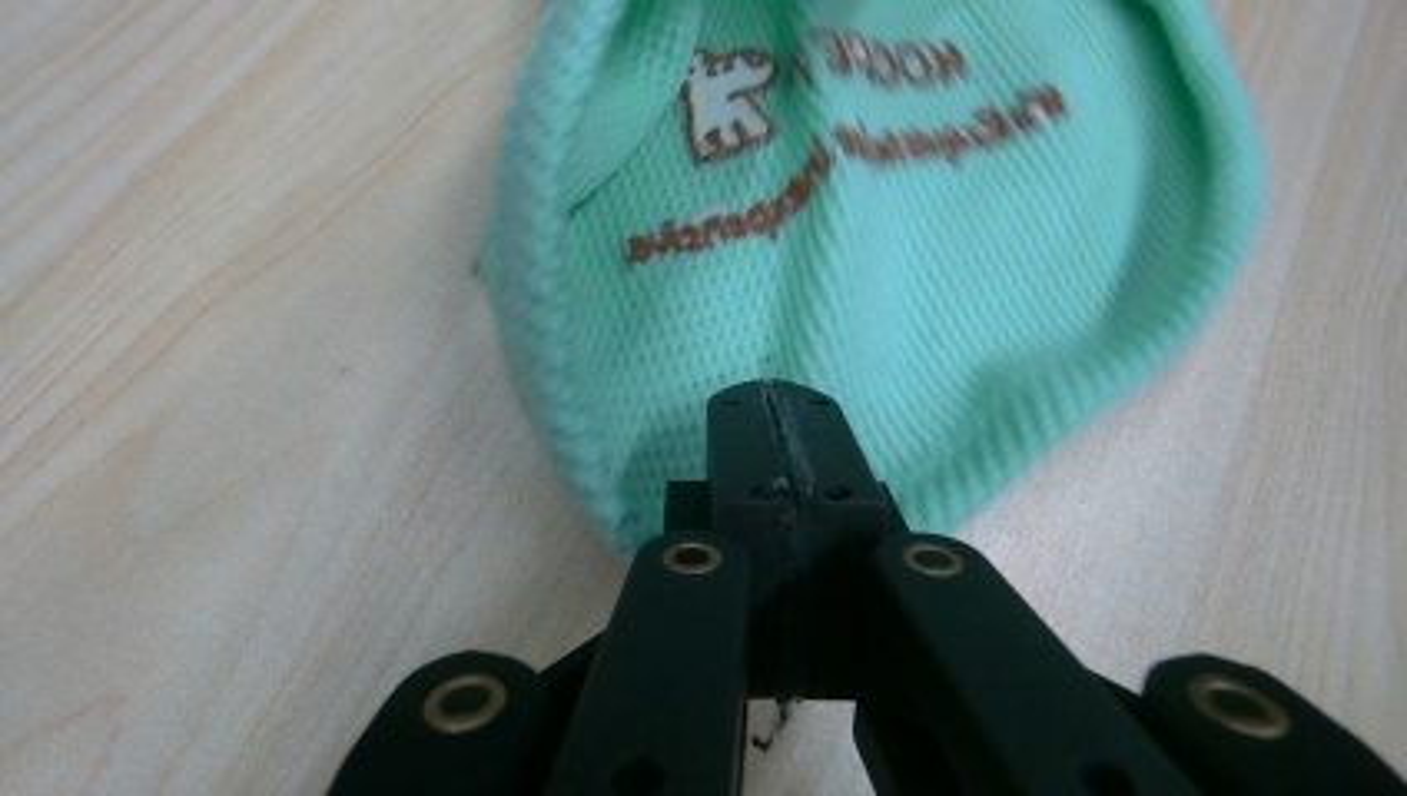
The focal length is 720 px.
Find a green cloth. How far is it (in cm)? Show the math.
Position in the image: (900, 203)
Endpoints: (482, 275), (1232, 275)
Size in pixels = 1232 − 482 = 750 px
True size ≈ 13.5 cm
Depth = focal length × true size / size in pixels = 720 × 13.5 / 750 = 13.0 cm
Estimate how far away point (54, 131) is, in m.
0.121
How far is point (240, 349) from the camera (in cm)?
11.2
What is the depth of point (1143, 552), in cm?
11.7
